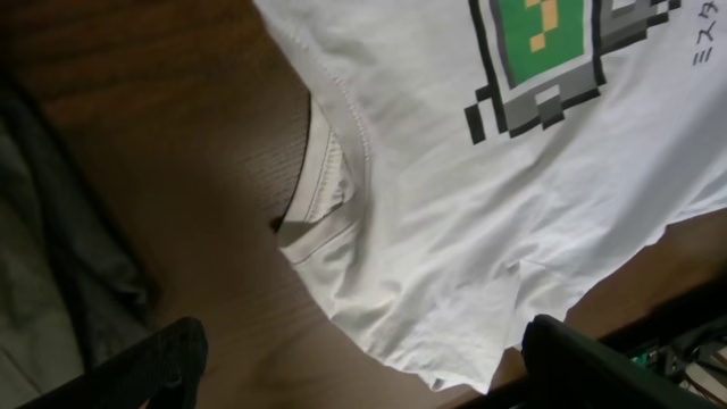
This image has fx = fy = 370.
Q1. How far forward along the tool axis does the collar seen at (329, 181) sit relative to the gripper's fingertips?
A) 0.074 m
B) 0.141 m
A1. B

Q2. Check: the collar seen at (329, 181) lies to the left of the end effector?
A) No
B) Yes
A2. B

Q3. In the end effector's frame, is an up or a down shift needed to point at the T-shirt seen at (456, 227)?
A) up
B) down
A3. B

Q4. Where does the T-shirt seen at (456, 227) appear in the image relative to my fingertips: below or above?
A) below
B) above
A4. B

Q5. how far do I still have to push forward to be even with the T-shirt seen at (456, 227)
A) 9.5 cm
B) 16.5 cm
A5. B

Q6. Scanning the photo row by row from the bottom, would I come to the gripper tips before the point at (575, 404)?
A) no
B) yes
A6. A

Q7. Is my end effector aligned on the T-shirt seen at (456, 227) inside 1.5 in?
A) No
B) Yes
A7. A

